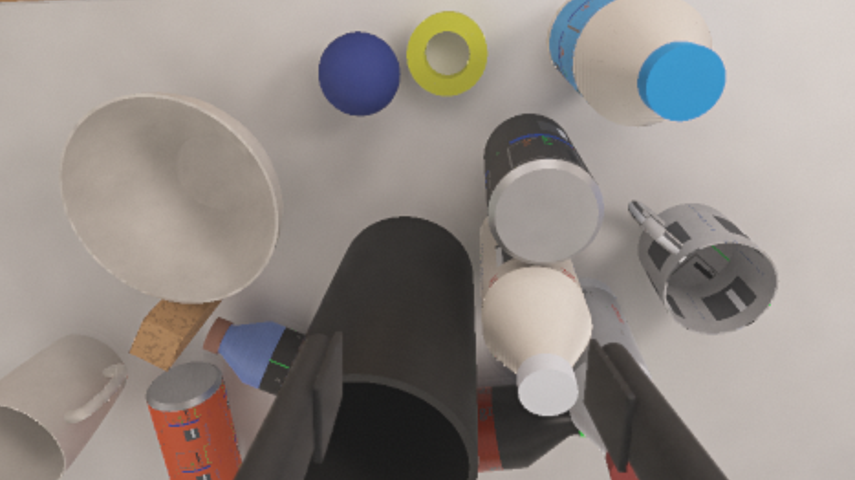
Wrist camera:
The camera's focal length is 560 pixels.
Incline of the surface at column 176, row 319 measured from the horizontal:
90 deg
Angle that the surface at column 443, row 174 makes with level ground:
0 deg
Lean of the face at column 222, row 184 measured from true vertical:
90 deg
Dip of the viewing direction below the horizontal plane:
64 deg
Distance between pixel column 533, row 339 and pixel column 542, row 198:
78 mm
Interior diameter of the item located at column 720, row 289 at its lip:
71 mm
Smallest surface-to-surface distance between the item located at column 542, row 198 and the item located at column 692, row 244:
42 mm
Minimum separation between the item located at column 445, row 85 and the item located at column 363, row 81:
6 mm
